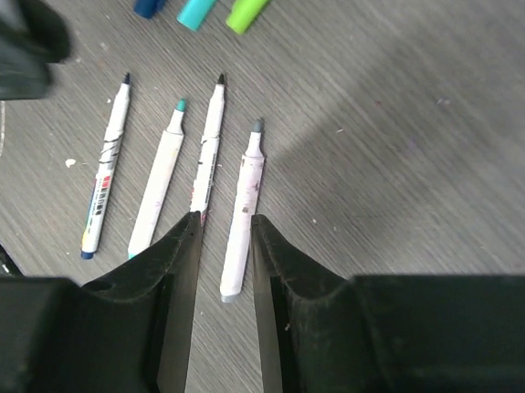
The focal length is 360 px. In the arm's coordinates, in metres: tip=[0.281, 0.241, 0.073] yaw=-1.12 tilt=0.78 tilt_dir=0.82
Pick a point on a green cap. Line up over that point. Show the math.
Green cap: pixel (249, 0)
Where the gripper would land: (260, 194)
Gap right in the picture ≈ -0.004 m
Gap up in the picture ≈ 0.101 m
Picture right, in the arm's axes = (cos(yaw), sin(yaw)) = (cos(-1.12), sin(-1.12)) = (0.436, -0.900)
Picture up, in the arm's axes = (-sin(yaw), cos(yaw)) = (0.900, 0.436)
Move = gap right × picture right + gap up × picture up = -0.004 × (0.436, -0.900) + 0.101 × (0.900, 0.436) = (0.089, 0.048) m
Target = tip + move = (0.281, 0.241) + (0.089, 0.048) = (0.370, 0.289) m
Distance to move = √(0.089² + 0.048²) = 0.101 m
Lined up before moving (within 0.02 m)? 0.101 ≥ 0.02, so no
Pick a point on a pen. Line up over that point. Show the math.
Pen: pixel (116, 126)
Where the gripper would land: (260, 194)
Gap right in the picture ≈ -0.093 m
Gap up in the picture ≈ 0.037 m
Picture right, in the arm's axes = (cos(yaw), sin(yaw)) = (cos(-1.12), sin(-1.12)) = (0.436, -0.900)
Picture up, in the arm's axes = (-sin(yaw), cos(yaw)) = (0.900, 0.436)
Move = gap right × picture right + gap up × picture up = -0.093 × (0.436, -0.900) + 0.037 × (0.900, 0.436) = (-0.007, 0.100) m
Target = tip + move = (0.281, 0.241) + (-0.007, 0.100) = (0.274, 0.341) m
Distance to move = √((-0.007)² + 0.100²) = 0.100 m
Lined up before moving (within 0.02 m)? 0.100 ≥ 0.02, so no
